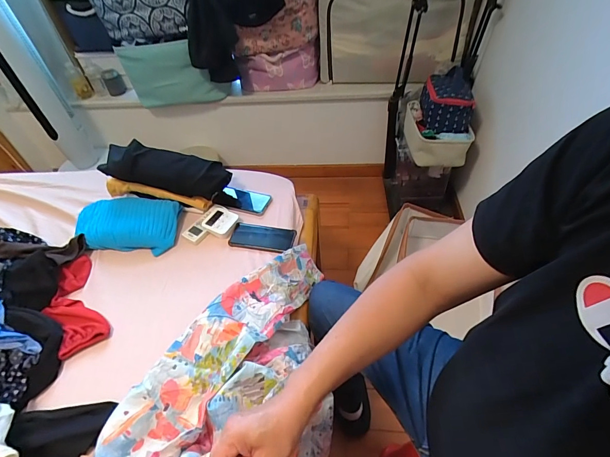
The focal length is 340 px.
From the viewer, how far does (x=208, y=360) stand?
59.6cm

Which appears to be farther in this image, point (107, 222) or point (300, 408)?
point (107, 222)

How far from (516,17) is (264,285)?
1.169 meters

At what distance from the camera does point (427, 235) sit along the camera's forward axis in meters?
1.257

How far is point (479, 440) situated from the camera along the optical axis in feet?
1.018

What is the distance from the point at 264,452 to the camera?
389 mm

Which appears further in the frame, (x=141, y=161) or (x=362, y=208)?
(x=362, y=208)

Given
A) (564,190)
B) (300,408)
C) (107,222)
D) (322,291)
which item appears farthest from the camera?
(107,222)

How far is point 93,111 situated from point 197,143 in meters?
0.509

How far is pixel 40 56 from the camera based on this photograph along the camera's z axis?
1.396 m

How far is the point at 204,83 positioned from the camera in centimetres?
148.8

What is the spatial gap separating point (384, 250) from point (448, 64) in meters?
0.760

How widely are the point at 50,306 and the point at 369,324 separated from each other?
735 mm

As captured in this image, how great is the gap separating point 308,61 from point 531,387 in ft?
4.907

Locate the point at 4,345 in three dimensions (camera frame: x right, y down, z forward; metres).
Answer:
(-0.581, 0.225, 0.655)

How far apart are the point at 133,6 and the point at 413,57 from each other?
42.95 inches

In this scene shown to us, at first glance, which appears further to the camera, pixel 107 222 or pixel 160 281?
pixel 107 222

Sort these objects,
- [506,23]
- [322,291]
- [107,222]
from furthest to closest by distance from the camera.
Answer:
[506,23], [107,222], [322,291]

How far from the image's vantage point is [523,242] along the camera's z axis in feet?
1.003

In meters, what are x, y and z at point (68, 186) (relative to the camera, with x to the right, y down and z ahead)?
(-0.770, -0.138, 1.102)

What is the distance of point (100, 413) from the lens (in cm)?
60.2

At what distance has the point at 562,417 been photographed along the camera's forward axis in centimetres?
24.7

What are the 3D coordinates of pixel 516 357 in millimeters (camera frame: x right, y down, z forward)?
(182, 111, 292)
